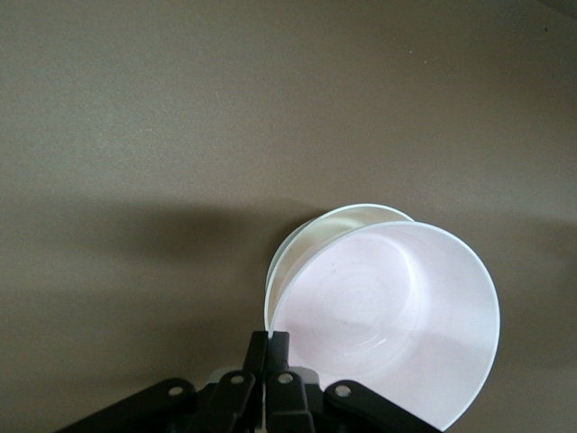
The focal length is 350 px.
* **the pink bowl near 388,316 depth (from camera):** 20.6 centimetres
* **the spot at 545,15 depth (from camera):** 28.5 centimetres
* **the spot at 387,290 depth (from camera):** 20.4 centimetres
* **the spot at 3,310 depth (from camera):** 19.3 centimetres
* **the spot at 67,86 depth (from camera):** 19.1 centimetres
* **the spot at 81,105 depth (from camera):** 19.5 centimetres
